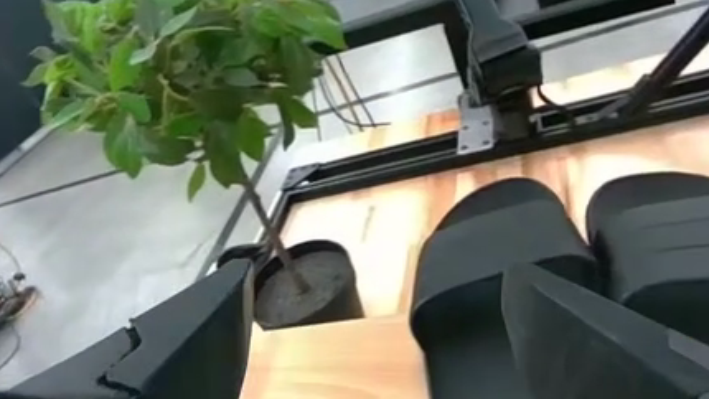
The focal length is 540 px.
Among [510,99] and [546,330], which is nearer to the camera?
[546,330]

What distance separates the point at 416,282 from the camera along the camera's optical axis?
33.4 centimetres

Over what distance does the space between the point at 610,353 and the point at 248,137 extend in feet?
1.152

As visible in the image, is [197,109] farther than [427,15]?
No

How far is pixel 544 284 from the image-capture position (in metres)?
0.094

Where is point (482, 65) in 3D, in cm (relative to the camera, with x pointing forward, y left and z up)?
(65.7, -15.5, 16.4)

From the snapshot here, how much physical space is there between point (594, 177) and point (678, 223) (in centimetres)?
36.1

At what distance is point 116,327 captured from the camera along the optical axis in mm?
2214

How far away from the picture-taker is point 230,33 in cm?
36.6

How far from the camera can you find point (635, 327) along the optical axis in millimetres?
77

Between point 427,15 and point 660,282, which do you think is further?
point 427,15

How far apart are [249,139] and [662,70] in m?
0.514

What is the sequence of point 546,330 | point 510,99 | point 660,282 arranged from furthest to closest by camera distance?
point 510,99, point 660,282, point 546,330

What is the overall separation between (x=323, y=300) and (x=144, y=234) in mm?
2487

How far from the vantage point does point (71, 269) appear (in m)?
2.763

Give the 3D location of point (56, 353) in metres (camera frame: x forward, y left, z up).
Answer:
(2.216, 1.268, -0.656)

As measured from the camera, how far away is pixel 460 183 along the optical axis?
738 millimetres

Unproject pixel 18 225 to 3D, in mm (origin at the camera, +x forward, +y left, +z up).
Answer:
(3504, 2276, -173)

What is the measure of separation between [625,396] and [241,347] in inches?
2.42

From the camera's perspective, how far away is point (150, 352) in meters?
0.066

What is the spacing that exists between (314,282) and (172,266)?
2049 millimetres

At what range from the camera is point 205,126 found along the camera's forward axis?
1.239ft

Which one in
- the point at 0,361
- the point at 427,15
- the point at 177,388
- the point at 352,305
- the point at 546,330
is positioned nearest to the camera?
the point at 177,388
